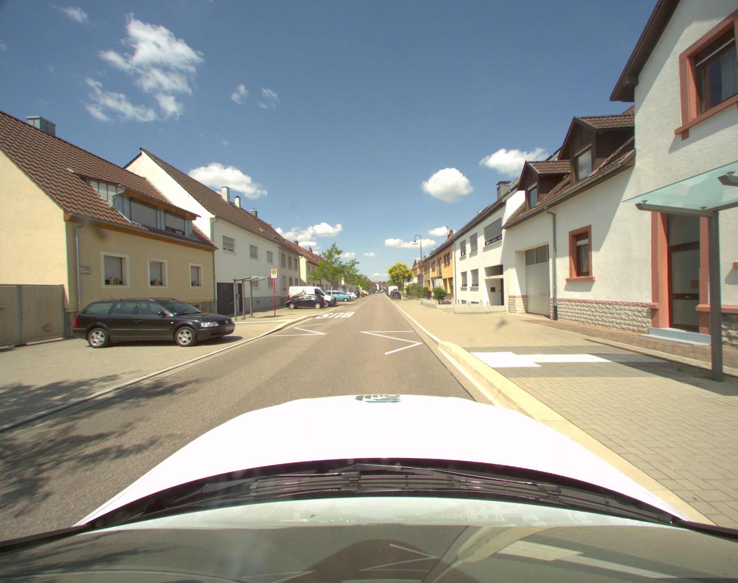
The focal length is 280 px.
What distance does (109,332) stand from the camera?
27.8ft

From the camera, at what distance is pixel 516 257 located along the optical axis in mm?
15379

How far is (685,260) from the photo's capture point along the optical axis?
717 cm

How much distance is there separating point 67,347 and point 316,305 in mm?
18870

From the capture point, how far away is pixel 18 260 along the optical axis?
35.1ft

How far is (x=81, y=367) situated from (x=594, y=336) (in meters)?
12.9

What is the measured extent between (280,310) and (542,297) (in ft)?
70.6

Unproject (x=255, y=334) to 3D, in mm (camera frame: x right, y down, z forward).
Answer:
(-4736, 1733, 11004)

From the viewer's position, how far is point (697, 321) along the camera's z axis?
6.34 meters

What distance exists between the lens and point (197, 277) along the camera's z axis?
1860 centimetres

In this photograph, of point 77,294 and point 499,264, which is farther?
point 499,264

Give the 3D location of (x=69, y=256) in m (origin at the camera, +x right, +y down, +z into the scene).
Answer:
(-11.88, -1.29, 10.76)

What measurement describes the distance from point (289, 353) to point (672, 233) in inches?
412

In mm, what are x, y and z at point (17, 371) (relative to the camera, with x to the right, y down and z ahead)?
(-7708, 1751, 5974)

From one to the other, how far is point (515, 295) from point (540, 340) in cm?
877

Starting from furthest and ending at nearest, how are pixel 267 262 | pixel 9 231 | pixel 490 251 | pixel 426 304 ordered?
1. pixel 267 262
2. pixel 426 304
3. pixel 490 251
4. pixel 9 231

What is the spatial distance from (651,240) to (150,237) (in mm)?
20384

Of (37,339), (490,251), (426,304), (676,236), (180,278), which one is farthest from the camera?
(426,304)

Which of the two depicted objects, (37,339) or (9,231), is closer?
(37,339)

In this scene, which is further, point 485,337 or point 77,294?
point 77,294

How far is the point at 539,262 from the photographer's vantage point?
13.9 m

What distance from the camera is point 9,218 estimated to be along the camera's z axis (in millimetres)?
10707

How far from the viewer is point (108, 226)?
12091 mm
